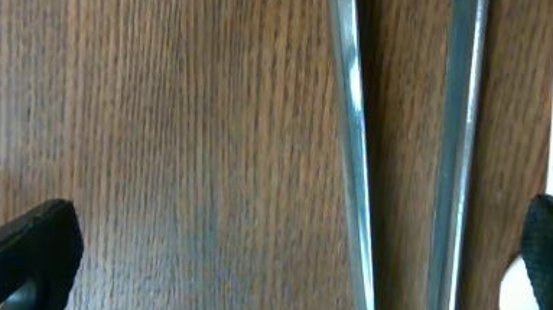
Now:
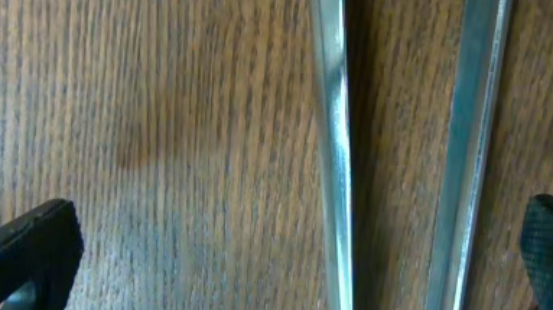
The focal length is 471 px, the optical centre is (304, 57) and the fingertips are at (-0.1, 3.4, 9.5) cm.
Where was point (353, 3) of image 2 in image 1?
out of view
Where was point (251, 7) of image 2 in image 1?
out of view
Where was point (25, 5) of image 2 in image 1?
out of view
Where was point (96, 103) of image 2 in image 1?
[143, 70]
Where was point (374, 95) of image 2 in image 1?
[381, 55]
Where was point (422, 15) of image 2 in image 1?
out of view
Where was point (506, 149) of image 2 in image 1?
[495, 96]
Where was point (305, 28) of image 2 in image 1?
out of view
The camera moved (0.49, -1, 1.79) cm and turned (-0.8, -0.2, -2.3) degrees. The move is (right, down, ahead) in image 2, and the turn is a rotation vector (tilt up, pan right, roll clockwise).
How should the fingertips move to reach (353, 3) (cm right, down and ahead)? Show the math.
Match in image 1: out of view, so can't triangulate
Depth ≈ 9.9 cm
Right of the camera = (x - centre x) × depth / focal length = (353 - 304) × 9.9 / 471 = 1.0 cm
Down from the camera = (y - centre y) × depth / focal length = (3 - 57) × 9.9 / 471 = -1.1 cm
Offset = (right, down, depth) - fingertips = (1.0, -1.1, 9.9) - (-0.1, 3.4, 9.5) = (1.1, -4.5, 0.4) cm
If I closed now, would that point be between the fingertips? no
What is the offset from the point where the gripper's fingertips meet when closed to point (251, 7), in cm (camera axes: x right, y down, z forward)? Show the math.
Match in image 1: out of view, so can't triangulate
Depth ≈ 9.9 cm
Right of the camera = (x - centre x) × depth / focal length = (251 - 304) × 9.9 / 471 = -1.1 cm
Down from the camera = (y - centre y) × depth / focal length = (7 - 57) × 9.9 / 471 = -1.1 cm
Offset = (right, down, depth) - fingertips = (-1.1, -1.1, 9.9) - (-0.1, 3.4, 9.5) = (-1.0, -4.5, 0.4) cm
If I closed now, would that point be between the fingertips? no
